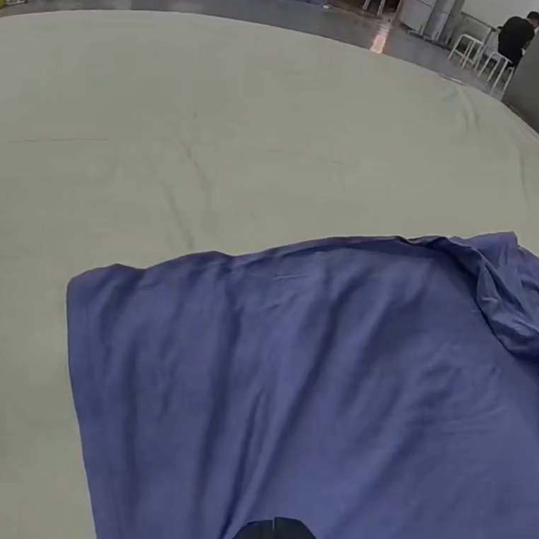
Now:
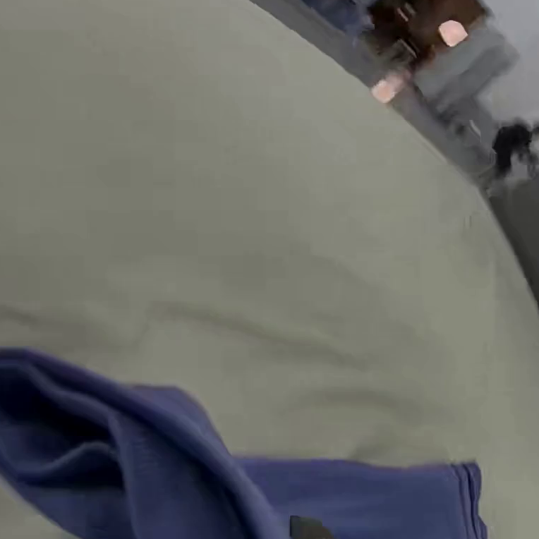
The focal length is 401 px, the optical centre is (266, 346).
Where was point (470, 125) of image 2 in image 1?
[470, 40]
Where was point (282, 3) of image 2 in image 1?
[242, 2]
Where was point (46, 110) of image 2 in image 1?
[34, 155]
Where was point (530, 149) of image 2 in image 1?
[534, 39]
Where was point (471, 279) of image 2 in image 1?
[498, 166]
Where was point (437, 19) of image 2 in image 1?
out of view
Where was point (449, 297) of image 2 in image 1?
[475, 187]
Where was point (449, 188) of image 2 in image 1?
[451, 95]
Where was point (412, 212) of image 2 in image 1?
[413, 124]
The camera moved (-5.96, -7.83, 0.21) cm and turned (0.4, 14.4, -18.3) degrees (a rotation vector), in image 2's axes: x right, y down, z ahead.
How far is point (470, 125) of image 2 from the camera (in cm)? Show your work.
Match in image 1: (470, 40)
Lens distortion: too large to triangulate
Depth ≈ 520.3 cm
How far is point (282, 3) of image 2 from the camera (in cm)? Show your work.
Match in image 1: (242, 2)
Lens distortion: too large to triangulate
Depth ≈ 369.3 cm
